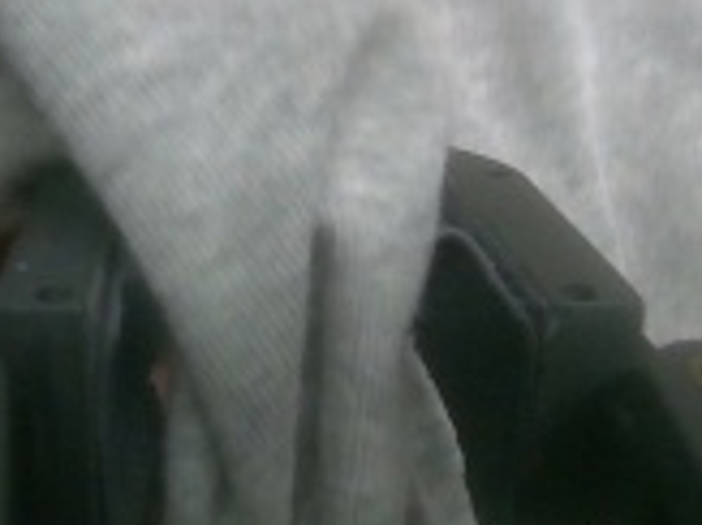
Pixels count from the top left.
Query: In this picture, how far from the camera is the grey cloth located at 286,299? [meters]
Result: 0.085
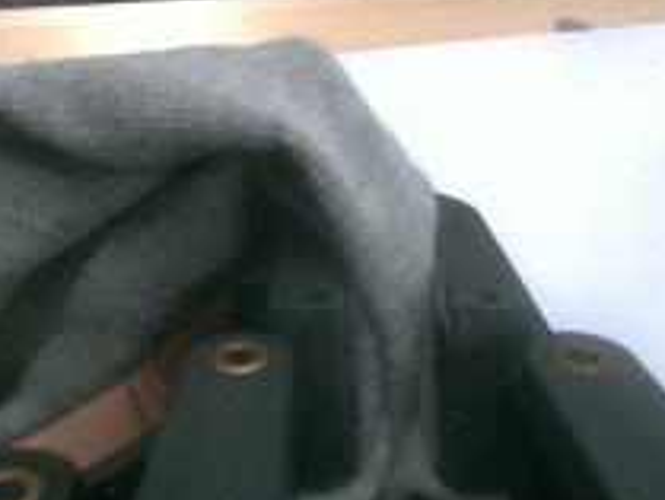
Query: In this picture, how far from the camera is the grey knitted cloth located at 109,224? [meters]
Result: 0.095
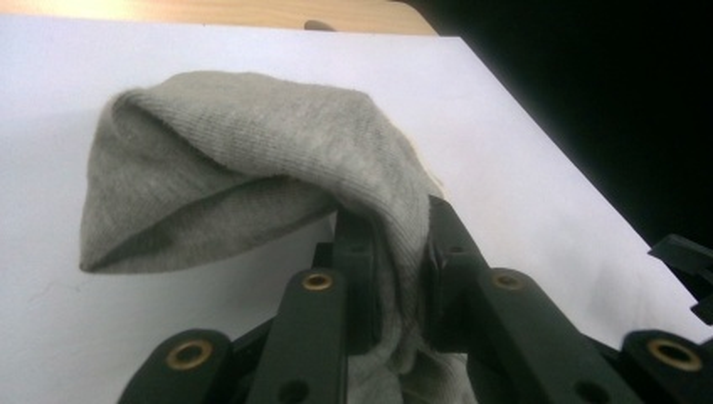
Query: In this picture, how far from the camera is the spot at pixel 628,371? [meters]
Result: 0.059
